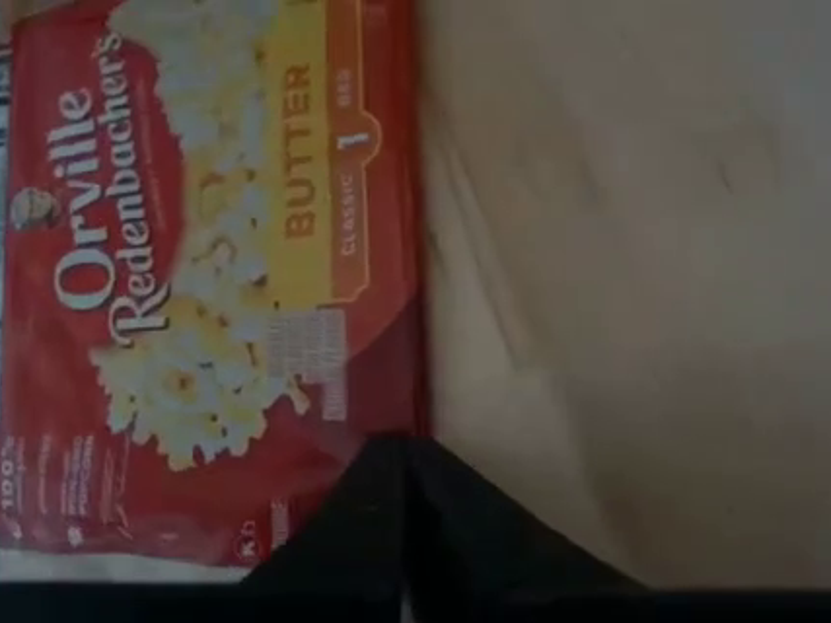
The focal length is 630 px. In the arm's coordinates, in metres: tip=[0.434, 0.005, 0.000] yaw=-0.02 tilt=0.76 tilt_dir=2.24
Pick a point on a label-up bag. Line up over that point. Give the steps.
Label-up bag: at (378, 398)
Where the gripper would land: (424, 467)
Gap right in the picture ≈ -0.005 m
Gap up in the picture ≈ 0.012 m
Picture right, in the arm's axes = (cos(yaw), sin(yaw)) = (cos(-0.02), sin(-0.02)) = (1.000, -0.020)
Picture up, in the arm's axes = (-sin(yaw), cos(yaw)) = (0.020, 1.000)
Move = gap right × picture right + gap up × picture up = -0.005 × (1.000, -0.020) + 0.012 × (0.020, 1.000) = (-0.005, 0.012) m
Target = tip + move = (0.434, 0.005) + (-0.005, 0.012) = (0.429, 0.017) m
Length of the move = √((-0.005)² + 0.012²) = 0.013 m
Already lined up (within 0.02 m)? 0.013 < 0.02, so yes
